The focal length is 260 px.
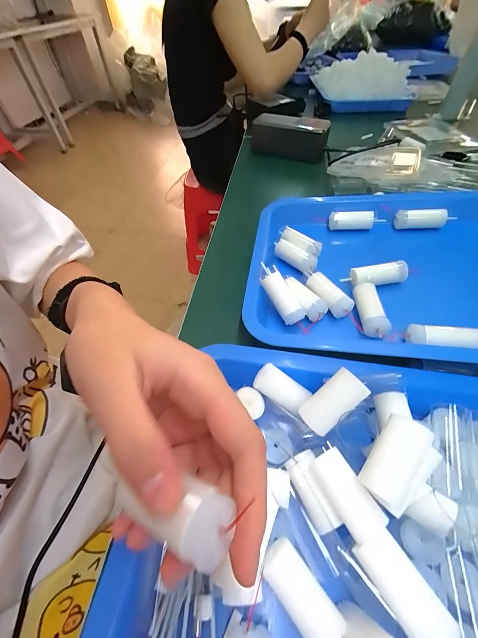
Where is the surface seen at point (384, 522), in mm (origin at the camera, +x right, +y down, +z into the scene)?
(73, 102, 133)

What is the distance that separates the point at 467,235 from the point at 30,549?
1.826 feet

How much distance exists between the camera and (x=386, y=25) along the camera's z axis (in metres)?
1.17

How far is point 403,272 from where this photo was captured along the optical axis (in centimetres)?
25.3

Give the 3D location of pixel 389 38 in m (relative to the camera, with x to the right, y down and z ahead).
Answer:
(0.680, -1.272, 1.200)

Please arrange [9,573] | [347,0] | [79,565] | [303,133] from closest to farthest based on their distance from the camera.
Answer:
[9,573], [79,565], [303,133], [347,0]

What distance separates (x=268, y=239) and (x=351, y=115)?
555 mm

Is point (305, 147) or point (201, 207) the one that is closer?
point (305, 147)

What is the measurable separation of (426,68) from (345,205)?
0.99 m

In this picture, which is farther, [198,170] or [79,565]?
[198,170]

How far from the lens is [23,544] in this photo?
250mm

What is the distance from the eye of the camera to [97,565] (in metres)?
0.27

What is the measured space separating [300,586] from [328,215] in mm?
334

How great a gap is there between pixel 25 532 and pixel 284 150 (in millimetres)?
626

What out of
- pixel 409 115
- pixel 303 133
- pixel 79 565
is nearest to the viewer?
pixel 79 565

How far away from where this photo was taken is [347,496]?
138 mm

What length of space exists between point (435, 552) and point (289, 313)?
0.17 metres

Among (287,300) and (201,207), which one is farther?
(201,207)

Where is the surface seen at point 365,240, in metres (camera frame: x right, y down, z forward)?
(0.159, -0.099, 0.332)

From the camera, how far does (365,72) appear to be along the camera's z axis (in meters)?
0.64

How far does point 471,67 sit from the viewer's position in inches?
25.98

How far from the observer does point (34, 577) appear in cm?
24.5

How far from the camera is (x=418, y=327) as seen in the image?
21.5cm
